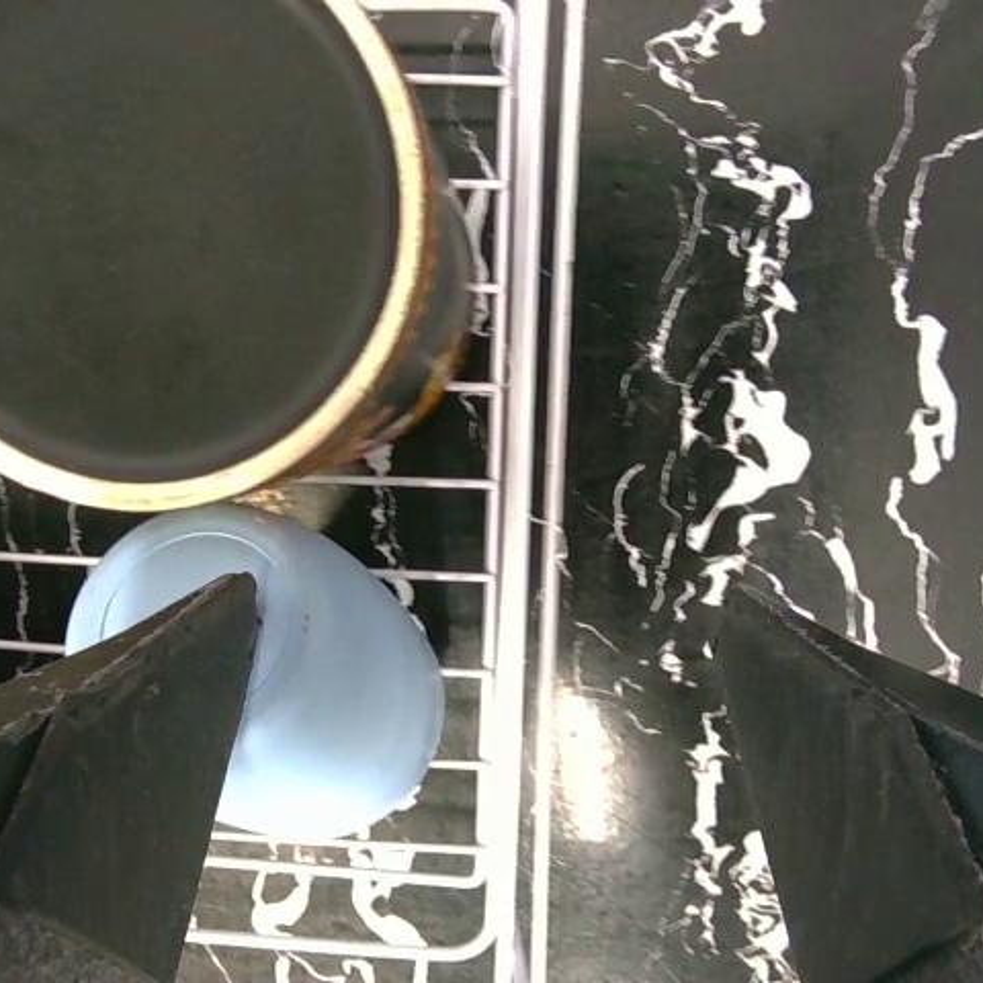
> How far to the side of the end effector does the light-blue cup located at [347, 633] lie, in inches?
1.2 to the left
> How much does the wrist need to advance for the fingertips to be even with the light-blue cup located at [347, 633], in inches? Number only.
0.5
